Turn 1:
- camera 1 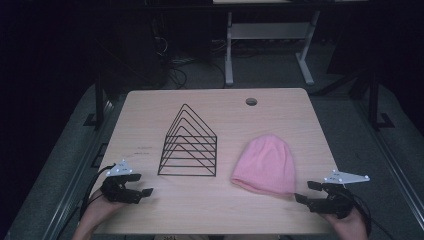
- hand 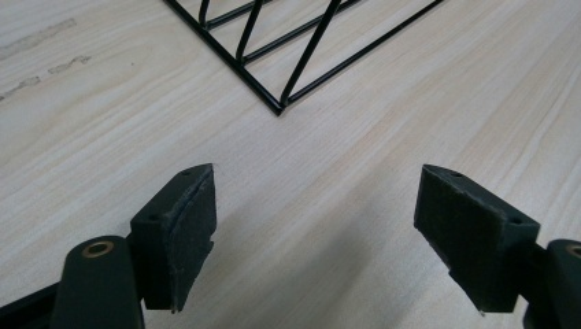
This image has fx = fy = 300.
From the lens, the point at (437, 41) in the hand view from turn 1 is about 18cm away.
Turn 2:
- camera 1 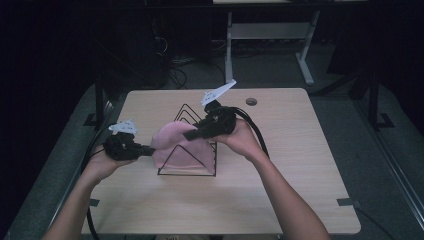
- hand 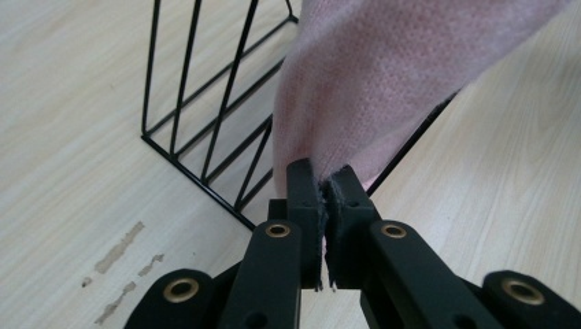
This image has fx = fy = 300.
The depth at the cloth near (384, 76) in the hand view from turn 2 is 8cm.
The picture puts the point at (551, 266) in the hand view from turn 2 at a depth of 22cm.
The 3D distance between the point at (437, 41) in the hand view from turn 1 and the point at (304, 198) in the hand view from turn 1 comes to 13cm.
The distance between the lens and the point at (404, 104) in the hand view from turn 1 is 16cm.
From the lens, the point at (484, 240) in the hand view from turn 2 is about 23cm away.
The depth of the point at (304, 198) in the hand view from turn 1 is 13cm.
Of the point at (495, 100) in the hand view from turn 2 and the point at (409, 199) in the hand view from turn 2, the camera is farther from the point at (495, 100) in the hand view from turn 2.
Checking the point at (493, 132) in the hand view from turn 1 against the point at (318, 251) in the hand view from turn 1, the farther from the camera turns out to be the point at (493, 132) in the hand view from turn 1.
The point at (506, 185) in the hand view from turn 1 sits 14cm from the camera.
